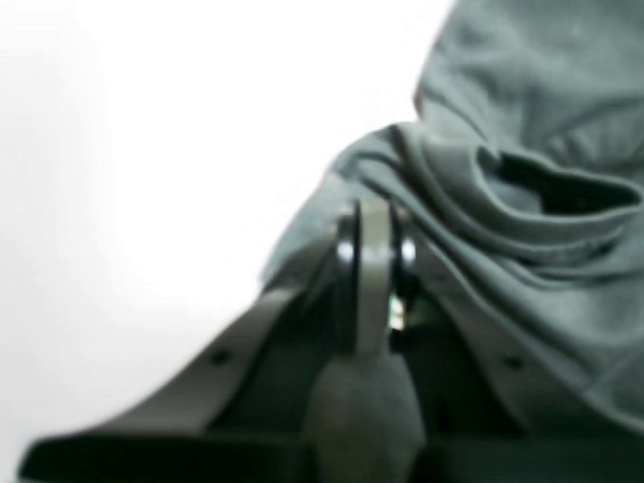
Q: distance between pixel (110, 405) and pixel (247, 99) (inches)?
~4.9 in
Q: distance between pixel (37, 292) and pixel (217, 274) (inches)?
~2.6 in
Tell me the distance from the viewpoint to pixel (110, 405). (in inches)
~5.7 in
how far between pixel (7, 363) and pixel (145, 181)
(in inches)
~3.3 in
